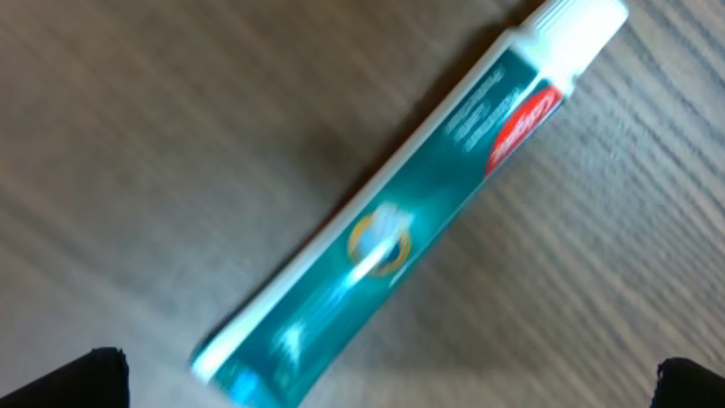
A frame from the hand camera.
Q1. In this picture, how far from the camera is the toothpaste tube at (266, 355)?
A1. Close to 148 mm.

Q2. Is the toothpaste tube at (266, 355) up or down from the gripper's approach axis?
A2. It's down in the gripper's frame.

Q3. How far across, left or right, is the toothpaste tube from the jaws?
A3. For the toothpaste tube: 35 mm to the left.

